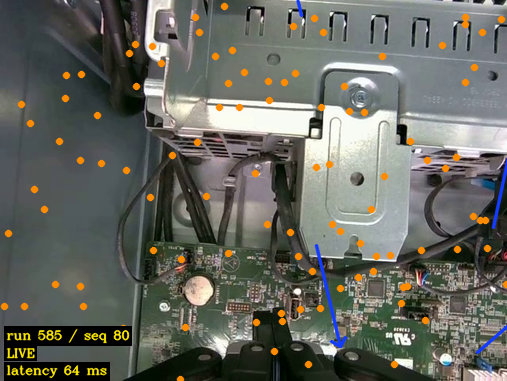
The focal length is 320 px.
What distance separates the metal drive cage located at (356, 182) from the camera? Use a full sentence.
From where the picture was taken, the metal drive cage located at (356, 182) is about 14.1 cm away.
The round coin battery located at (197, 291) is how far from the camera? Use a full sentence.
The round coin battery located at (197, 291) sits 21.3 cm from the camera.
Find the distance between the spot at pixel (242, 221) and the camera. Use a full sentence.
The estimated depth of the spot at pixel (242, 221) from the camera is 23.5 cm.
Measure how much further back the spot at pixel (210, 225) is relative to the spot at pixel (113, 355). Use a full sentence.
From the camera, the spot at pixel (210, 225) is more distant than the spot at pixel (113, 355) by 5.1 cm.
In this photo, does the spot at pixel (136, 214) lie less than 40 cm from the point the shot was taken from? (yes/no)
Yes
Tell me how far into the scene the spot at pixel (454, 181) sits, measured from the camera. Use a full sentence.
From the lens, the spot at pixel (454, 181) is about 23.5 cm away.
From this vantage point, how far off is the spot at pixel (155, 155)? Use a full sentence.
The photo places the spot at pixel (155, 155) at a depth of 22.0 cm.
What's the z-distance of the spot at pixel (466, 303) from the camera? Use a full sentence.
The distance between the lens and the spot at pixel (466, 303) is 21.8 cm.
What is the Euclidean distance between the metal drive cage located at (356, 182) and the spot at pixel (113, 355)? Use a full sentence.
The actual distance between the metal drive cage located at (356, 182) and the spot at pixel (113, 355) is close to 16.8 cm.
